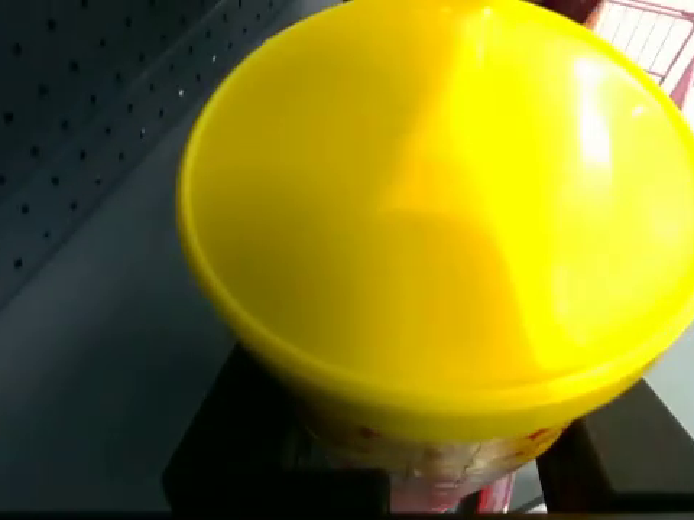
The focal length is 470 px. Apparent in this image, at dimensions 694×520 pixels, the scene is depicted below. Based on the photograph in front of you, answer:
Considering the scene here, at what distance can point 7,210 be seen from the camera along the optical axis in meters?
0.29

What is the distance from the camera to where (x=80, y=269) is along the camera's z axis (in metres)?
0.31

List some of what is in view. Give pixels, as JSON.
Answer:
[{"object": "yellow lid", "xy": [450, 217]}]

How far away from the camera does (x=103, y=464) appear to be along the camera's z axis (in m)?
0.24

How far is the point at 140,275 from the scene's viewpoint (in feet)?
1.01

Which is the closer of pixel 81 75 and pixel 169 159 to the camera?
pixel 81 75

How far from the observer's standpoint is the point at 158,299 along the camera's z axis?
0.30 metres

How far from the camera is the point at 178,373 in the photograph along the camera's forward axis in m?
0.27

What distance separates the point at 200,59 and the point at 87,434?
0.975 feet

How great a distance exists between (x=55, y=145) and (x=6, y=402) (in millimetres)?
155

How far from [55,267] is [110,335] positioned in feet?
0.23

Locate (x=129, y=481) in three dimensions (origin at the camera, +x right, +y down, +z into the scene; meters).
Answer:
(-0.108, 0.111, 0.239)

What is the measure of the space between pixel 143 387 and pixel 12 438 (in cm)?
6.7

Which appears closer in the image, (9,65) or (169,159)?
(9,65)

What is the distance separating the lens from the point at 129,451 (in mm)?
247

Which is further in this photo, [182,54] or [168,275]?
[182,54]

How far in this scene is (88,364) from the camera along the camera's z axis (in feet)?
0.90

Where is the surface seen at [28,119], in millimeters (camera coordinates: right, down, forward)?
(-184, -82, 285)
